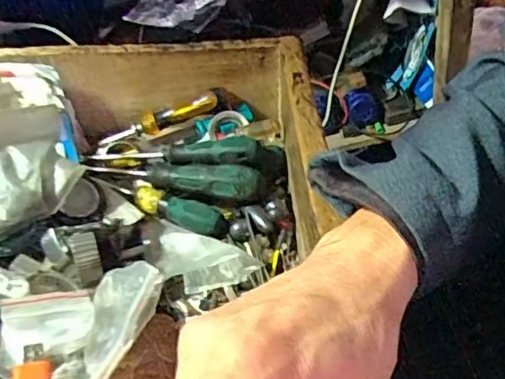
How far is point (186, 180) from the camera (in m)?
0.451
